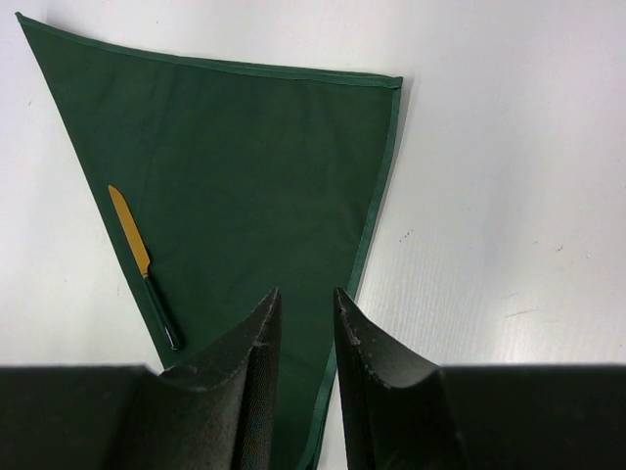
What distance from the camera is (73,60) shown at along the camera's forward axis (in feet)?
1.430

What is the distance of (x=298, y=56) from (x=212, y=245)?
19.1 cm

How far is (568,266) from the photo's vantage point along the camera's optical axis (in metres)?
0.266

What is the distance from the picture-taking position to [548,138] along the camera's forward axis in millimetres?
270

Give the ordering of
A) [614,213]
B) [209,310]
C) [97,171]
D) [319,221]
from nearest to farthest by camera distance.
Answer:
1. [614,213]
2. [319,221]
3. [209,310]
4. [97,171]

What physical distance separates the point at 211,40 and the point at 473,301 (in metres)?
0.337

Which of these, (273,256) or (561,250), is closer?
(561,250)

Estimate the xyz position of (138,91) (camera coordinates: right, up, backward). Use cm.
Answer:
(-18.4, 15.4, -40.5)

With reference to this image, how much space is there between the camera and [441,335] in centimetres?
29.7

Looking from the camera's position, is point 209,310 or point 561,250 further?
point 209,310

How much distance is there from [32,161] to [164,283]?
9.92 inches

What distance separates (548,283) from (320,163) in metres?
0.197

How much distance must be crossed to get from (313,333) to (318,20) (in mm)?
273

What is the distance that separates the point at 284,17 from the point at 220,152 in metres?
0.135

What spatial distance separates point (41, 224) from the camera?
18.15 inches

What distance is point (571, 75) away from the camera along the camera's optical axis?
0.264m

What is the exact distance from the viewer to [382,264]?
31.3 cm

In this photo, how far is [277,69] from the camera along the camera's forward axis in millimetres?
344

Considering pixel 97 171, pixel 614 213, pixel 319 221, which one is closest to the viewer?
pixel 614 213

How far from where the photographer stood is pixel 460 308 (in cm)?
29.2

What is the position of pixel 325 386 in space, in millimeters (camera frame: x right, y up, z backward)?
(12, -130, -331)

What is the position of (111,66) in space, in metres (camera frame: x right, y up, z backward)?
(-0.220, 0.187, -0.417)

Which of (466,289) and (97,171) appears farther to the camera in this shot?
(97,171)
